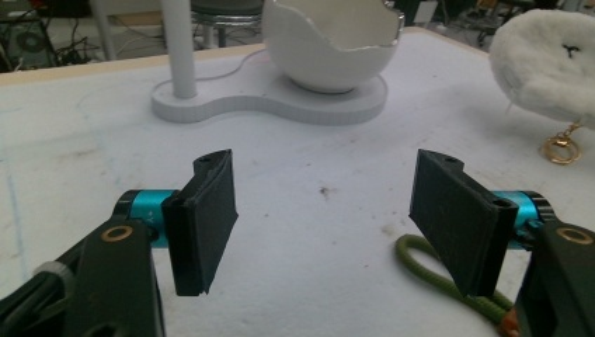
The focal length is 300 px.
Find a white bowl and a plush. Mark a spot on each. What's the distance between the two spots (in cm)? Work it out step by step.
White bowl: at (340, 55), depth: about 25.8 cm
Plush: at (542, 49), depth: about 29.1 cm
Gap in the image plane: about 20.1 cm
Depth gap = 29.1 - 25.8 = 3.3 cm
Straight-line distance = sqrt(gap in the image plane^2 + depth gap^2) = sqrt(20.1^2 + 3.3^2) = 20.4 cm
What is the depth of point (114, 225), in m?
0.07
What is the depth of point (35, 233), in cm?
16.1
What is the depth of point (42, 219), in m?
0.17
